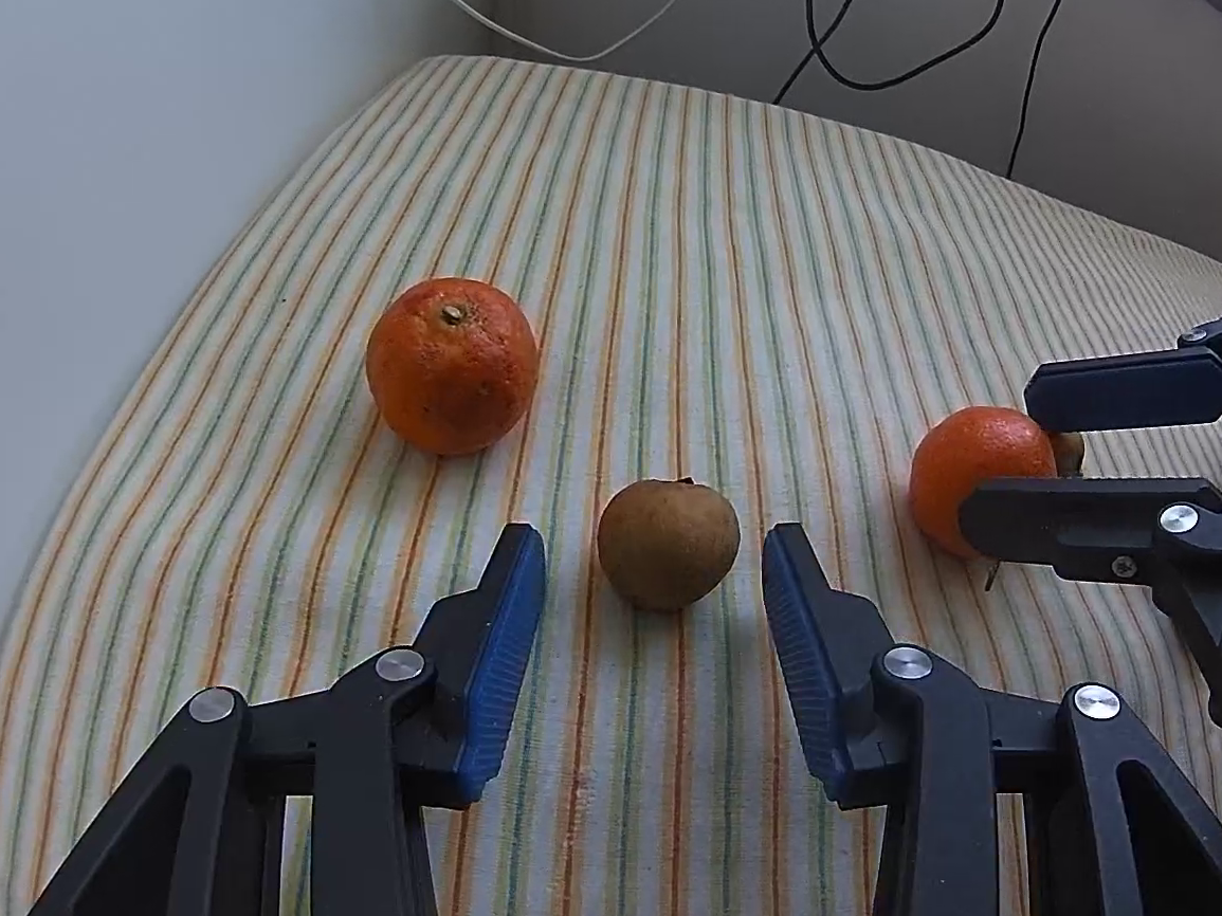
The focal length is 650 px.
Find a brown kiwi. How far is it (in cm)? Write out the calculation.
Position in the image: (663, 536)
Edges: (597, 544), (739, 544)
Span in the image = 739 - 597 = 142 px
Real span ≈ 2.7 cm
Depth = focal length · real span / span in the image = 650 · 2.7 / 142 = 12.4 cm
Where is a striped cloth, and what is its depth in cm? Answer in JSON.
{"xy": [758, 297], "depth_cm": 19.3}
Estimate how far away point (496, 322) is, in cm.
13.3
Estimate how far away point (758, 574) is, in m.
0.132
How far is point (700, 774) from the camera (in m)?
0.101
